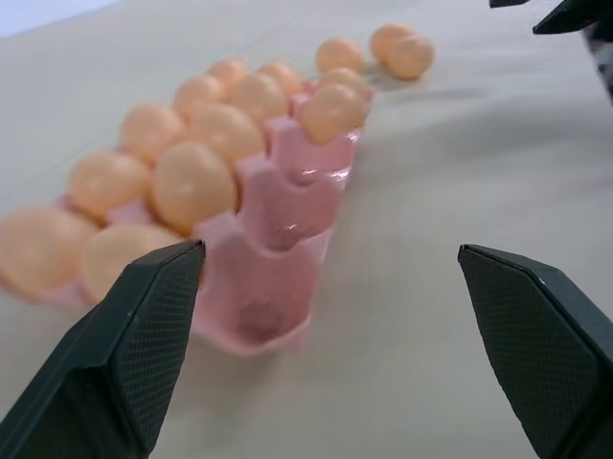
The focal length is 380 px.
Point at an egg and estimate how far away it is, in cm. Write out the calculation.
Location: (43, 239)
Edges: (20, 291), (56, 208)
Span in the image = sqrt((56 - 20)^2 + (291 - 208)^2) = 90 px
Actual span: about 3.0 cm
Depth = focal length * actual span / span in the image = 380 * 3.0 / 90 = 12.7 cm
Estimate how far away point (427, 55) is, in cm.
30.0
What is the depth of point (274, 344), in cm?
10.1
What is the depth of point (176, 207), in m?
0.14
